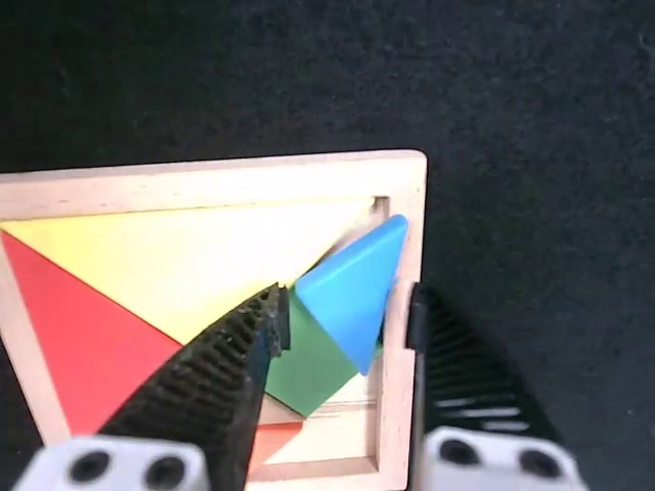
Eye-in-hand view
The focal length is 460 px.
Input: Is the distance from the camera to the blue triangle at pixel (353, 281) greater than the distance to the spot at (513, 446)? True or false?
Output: True.
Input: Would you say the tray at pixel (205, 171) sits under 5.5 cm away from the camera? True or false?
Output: False.
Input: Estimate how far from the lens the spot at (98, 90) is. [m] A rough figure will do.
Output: It's 0.12 m away.
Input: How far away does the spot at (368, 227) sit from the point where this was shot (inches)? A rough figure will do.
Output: Estimated at 5 in.
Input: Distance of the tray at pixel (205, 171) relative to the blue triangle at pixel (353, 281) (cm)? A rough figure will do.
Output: 5 cm or so.
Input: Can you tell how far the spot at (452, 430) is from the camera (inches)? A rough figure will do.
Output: I'd say 3 in.
